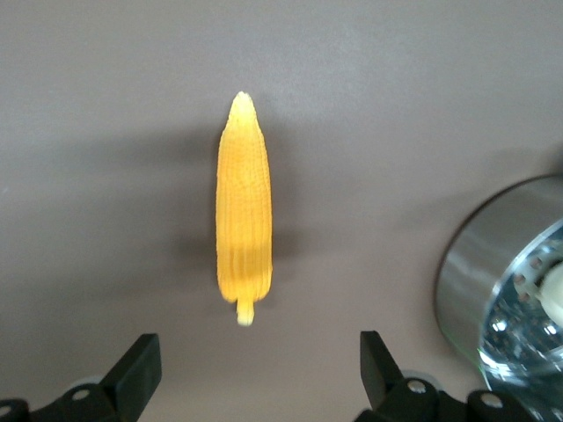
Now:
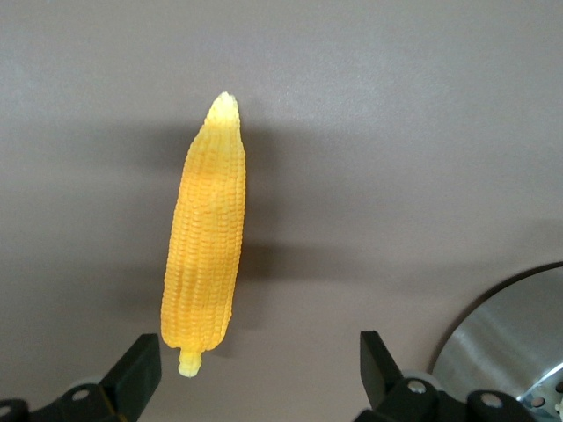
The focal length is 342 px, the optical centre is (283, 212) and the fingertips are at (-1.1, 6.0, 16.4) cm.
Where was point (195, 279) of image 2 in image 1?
[242, 244]
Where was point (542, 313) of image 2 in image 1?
[510, 221]
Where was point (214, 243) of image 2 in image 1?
[253, 211]
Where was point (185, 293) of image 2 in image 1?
[235, 256]
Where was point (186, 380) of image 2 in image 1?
[241, 333]
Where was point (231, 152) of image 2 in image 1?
[255, 137]
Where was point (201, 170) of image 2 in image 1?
[234, 156]
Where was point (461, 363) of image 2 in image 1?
[456, 278]
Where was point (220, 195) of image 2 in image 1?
[252, 172]
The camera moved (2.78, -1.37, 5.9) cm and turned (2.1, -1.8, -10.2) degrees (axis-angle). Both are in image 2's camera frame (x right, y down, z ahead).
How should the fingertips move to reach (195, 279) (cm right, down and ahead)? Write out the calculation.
In image 1: (242, 244)
Lens distortion: small
With the camera's turn undone = (242, 244) rotated by (-2.1, 1.8, 10.2) degrees = (247, 250)
Shift in x = 247 - 195 = 52 px
Pixels from centre = 247 - 283 = -36 px
Depth = (focal length * move right - pixels from centre * move ahead) / shift = (342 * 2.78 - (-36) * 5.9) / 52 = (950.76 - (-212.4)) / 52 = 1163.16 / 52 = 22.4 cm
Right of the camera = (x - centre x) * depth / focal length = (195 - 283) * 22.4 / 342 = -5.8 cm
Down from the camera = (y - centre y) * depth / focal length = (279 - 212) * 22.4 / 342 = 4.4 cm
Offset = (right, down, depth) - fingertips = (-5.8, 4.4, 22.4) - (-1.1, 6.0, 16.4) = (-4.7, -1.6, 6.0) cm
Between the fingers? no
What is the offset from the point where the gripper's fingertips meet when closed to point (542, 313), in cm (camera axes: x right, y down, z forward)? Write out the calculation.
In image 1: (510, 221)
Lens distortion: small
With the camera's turn undone = (510, 221) rotated by (-2.1, 1.8, 10.2) degrees = (520, 276)
Shift in y = 276 - 313 = -37 px
Pixels from centre = 276 - 212 = 64 px
Depth = (focal length * move down - pixels from centre * move ahead) / shift = (342 * (-1.37) - 64 * 5.9) / (-37) = (-468.54 - 377.6) / (-37) = -846.14 / (-37) = 22.9 cm
Right of the camera ~ 17.6 cm
Down from the camera ~ 6.9 cm
Offset = (right, down, depth) - fingertips = (17.6, 6.9, 22.9) - (-1.1, 6.0, 16.4) = (18.7, 0.9, 6.5) cm
Between the fingers? no
